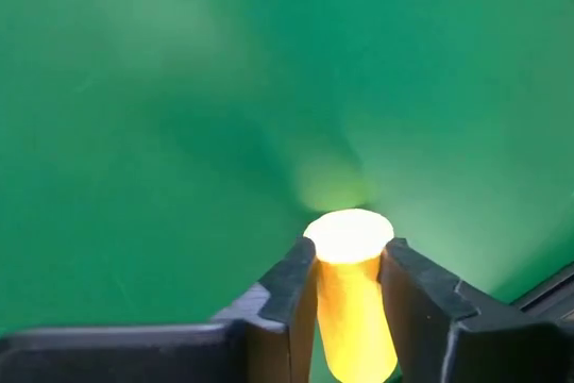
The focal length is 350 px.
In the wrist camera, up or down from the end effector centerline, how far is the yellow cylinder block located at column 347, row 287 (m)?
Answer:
0.008 metres down
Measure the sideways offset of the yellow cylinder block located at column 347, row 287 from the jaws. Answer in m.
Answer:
0.002 metres left
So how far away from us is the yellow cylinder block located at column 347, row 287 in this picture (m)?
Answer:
approximately 0.105 metres
